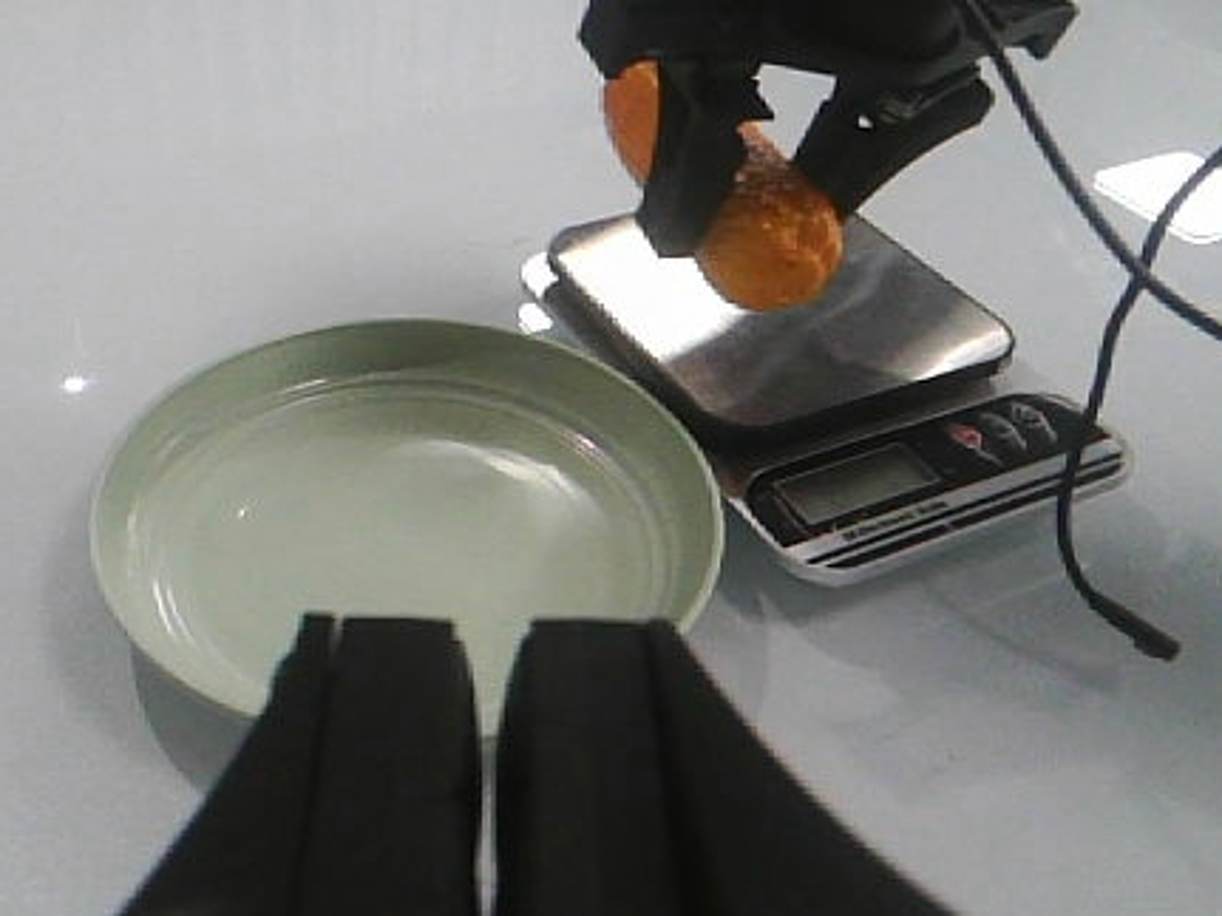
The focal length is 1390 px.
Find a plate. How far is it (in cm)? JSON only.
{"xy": [429, 469], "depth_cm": 48.2}
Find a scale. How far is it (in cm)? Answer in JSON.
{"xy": [851, 418], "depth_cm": 48.1}
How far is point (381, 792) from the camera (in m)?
0.090
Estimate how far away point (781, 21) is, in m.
0.387
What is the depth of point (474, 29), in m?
0.816
